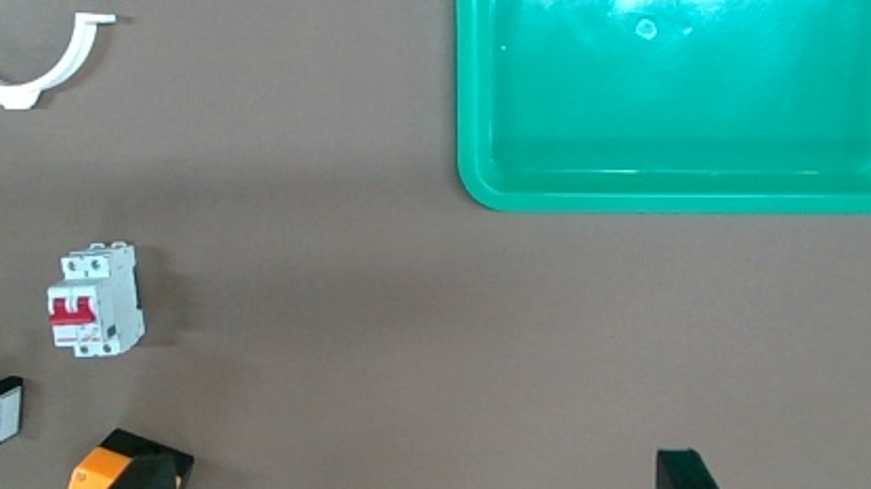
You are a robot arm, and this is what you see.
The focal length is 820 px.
Would a sleeve tailored to the green tray located at 697,9 be too loose on the breaker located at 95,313?
yes
Photographed from the same distance, which would take up fewer pixels in the image, the breaker or the green tray located at 697,9?
the breaker
If this photo were rotated 180 degrees, would the green tray located at 697,9 end up right of centre?
no
A hand reaching in from which edge of the photo is more likely to knock the breaker, left or right?
left
The green tray located at 697,9 lands on which side, left or right, if the image is flipped side-to-side?
left
